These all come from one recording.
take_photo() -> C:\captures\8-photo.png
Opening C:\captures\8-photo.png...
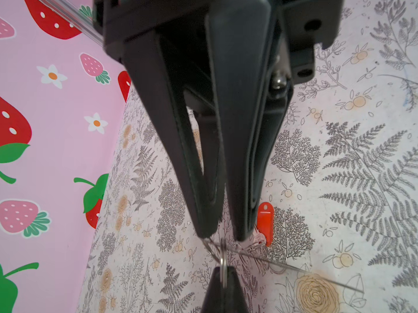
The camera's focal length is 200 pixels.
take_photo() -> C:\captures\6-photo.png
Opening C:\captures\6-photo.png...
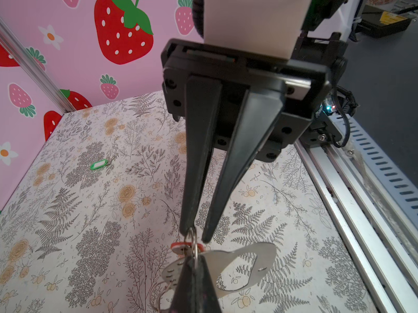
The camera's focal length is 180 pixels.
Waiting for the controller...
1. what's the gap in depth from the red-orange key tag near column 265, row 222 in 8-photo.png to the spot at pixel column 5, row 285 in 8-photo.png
19.4cm, approximately.
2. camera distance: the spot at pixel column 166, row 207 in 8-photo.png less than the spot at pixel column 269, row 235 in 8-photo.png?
No
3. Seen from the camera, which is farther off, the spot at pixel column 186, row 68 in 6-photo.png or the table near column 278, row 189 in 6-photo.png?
the table near column 278, row 189 in 6-photo.png
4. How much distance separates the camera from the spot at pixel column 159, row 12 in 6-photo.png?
51.4cm.
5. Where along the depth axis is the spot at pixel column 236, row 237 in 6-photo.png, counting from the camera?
The spot at pixel column 236, row 237 in 6-photo.png sits about 28.7cm away.
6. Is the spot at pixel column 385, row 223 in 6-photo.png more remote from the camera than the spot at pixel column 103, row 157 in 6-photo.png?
No
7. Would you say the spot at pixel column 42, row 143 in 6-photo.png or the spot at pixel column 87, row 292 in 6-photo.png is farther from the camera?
The spot at pixel column 42, row 143 in 6-photo.png is further.
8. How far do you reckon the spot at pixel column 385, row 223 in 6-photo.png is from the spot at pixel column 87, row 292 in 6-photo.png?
47.3cm or so.
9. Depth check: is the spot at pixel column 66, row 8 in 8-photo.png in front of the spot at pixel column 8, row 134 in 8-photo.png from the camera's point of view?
No
